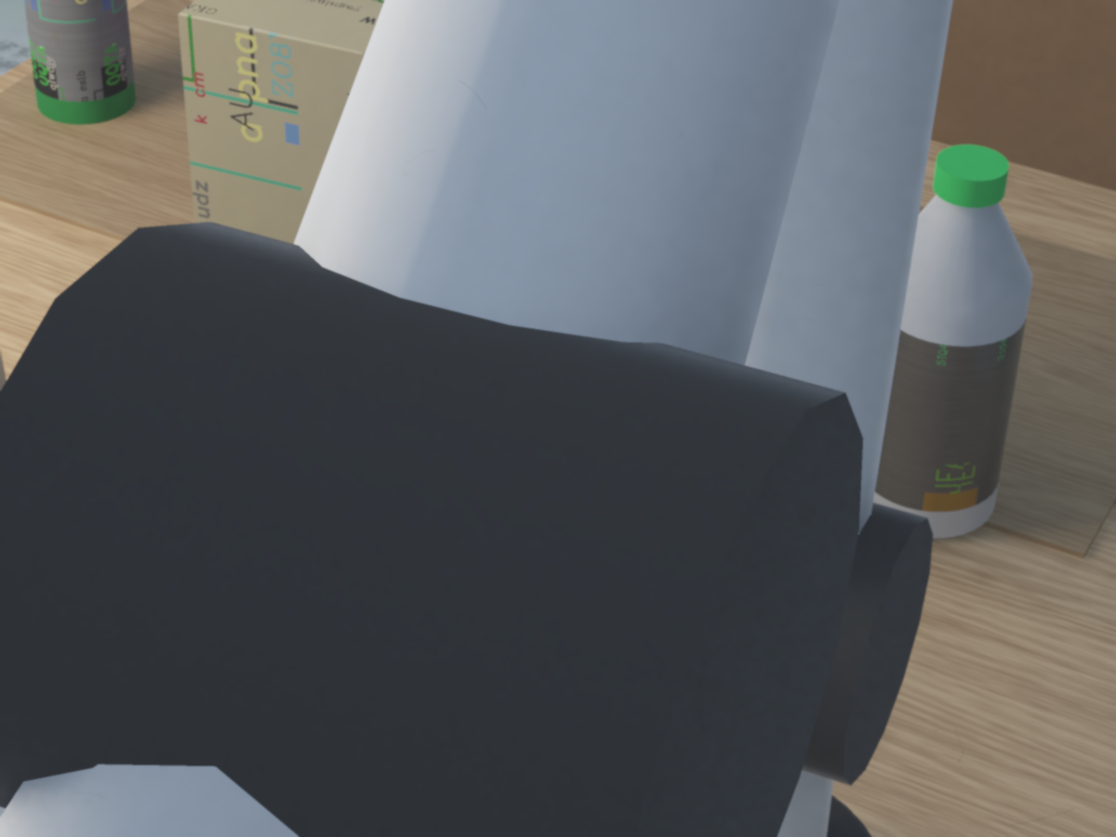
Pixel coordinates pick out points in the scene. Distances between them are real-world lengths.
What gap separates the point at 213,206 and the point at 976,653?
382mm

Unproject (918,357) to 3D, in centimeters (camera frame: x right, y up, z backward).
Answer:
(15.4, 2.6, -100.1)

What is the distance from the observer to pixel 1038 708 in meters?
0.969

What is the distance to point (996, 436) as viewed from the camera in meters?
1.032

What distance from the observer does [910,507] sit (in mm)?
1046

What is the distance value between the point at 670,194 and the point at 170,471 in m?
0.081

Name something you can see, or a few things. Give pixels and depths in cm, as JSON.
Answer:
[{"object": "bottle", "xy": [956, 350], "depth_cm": 99.3}]

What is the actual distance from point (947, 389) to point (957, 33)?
73.1cm

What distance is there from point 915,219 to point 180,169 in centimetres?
69.0

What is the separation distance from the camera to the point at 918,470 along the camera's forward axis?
1033 millimetres

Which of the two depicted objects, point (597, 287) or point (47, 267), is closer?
point (597, 287)

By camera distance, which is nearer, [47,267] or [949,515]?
[949,515]

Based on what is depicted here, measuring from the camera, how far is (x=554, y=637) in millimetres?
273

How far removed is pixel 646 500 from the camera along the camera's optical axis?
279 millimetres

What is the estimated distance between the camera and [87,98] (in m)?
1.329

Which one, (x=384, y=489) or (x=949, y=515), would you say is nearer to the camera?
(x=384, y=489)

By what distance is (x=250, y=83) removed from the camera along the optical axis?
984 millimetres

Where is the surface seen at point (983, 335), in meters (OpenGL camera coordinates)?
(0.179, 0.035, -0.990)
